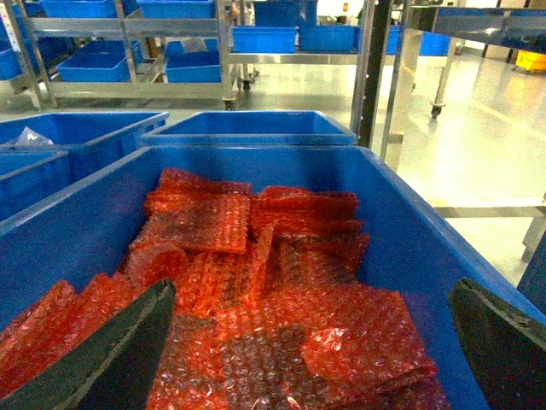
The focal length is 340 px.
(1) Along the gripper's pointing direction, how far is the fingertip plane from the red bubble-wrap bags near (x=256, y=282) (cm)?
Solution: 16.9
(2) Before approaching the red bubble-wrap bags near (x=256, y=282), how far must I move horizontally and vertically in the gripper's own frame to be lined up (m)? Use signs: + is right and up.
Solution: (-0.033, -0.148)
